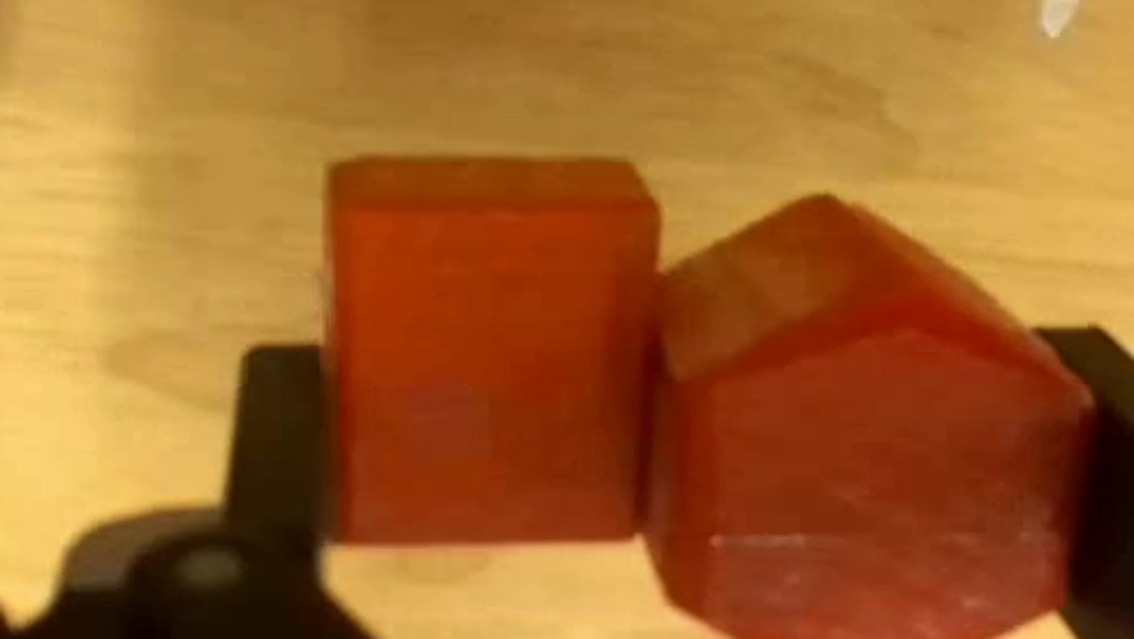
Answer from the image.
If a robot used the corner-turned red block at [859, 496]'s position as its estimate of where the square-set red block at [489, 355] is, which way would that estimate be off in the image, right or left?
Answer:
right
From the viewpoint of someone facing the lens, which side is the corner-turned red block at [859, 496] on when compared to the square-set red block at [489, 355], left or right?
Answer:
left
